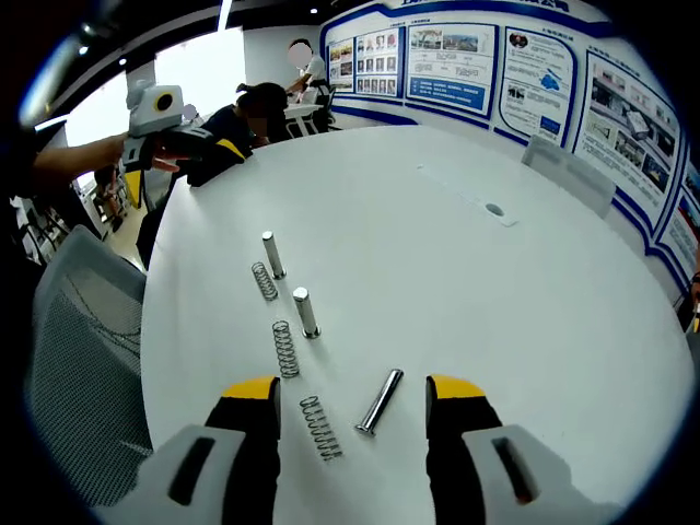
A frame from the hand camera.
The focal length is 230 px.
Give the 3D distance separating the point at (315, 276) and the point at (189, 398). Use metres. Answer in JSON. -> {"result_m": 0.190}
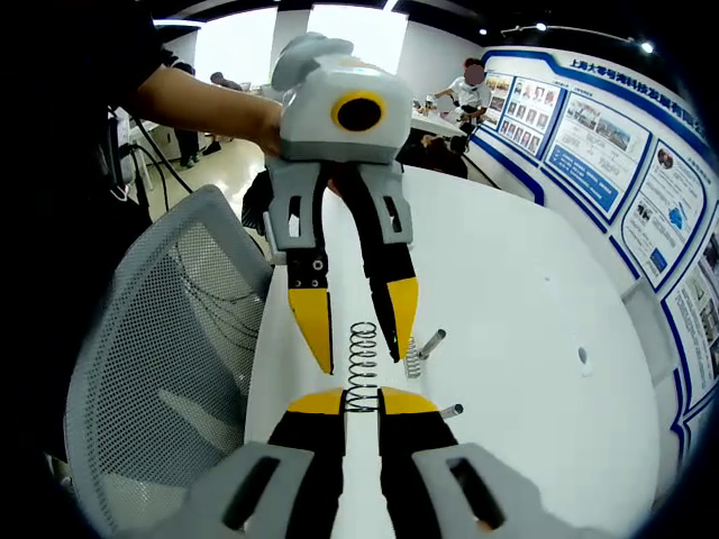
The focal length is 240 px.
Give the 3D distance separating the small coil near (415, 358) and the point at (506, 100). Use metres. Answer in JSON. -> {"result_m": 3.995}
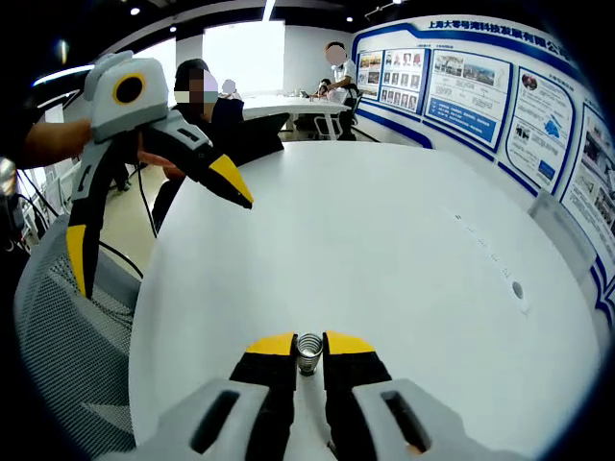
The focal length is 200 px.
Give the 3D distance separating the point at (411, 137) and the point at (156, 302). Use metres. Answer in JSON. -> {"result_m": 3.178}
